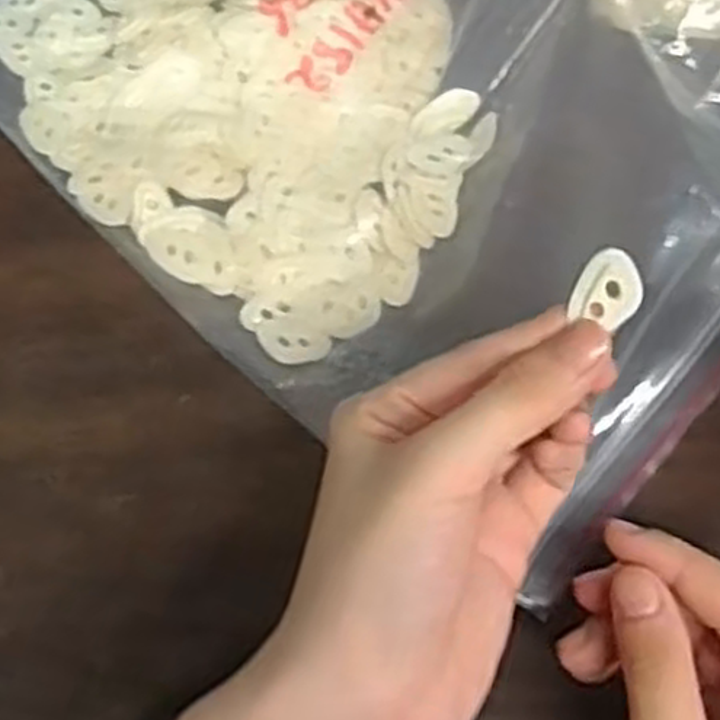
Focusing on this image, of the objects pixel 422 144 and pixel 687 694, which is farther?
pixel 422 144

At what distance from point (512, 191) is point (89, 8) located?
0.666 feet

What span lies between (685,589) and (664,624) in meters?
0.012

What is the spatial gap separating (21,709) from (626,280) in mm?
226

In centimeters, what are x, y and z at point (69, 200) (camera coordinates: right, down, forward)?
(-11.2, -6.2, 39.7)

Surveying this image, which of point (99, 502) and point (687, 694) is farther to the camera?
point (99, 502)

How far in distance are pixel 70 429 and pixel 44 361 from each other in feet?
0.094

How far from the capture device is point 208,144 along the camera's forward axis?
0.400 meters

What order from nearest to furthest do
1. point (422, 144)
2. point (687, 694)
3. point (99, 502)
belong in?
point (687, 694) < point (99, 502) < point (422, 144)

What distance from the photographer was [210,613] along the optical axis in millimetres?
356

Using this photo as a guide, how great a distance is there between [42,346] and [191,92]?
116 millimetres

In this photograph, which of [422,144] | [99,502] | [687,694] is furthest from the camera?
[422,144]

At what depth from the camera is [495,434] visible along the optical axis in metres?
0.277

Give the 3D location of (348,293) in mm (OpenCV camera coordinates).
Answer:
(-5, -25, 390)

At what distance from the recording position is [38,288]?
1.283 feet

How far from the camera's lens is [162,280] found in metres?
0.387

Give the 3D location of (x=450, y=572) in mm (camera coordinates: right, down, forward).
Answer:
(22, 53, 275)

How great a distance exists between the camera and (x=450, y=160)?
40.8 centimetres

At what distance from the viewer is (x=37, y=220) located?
397 mm

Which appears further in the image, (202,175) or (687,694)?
(202,175)

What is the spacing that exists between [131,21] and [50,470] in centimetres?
19.3

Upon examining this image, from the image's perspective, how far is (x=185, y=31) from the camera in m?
0.427

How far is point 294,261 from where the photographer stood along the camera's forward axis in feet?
1.285
